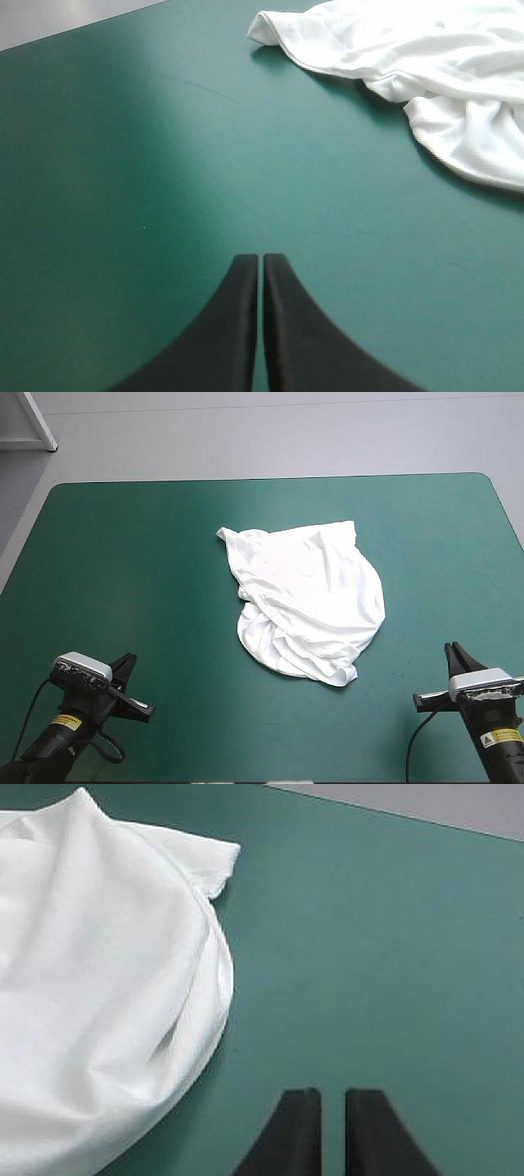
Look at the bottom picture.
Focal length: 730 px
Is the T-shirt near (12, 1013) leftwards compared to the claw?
yes
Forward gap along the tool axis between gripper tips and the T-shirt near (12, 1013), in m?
Looks like 0.217 metres.
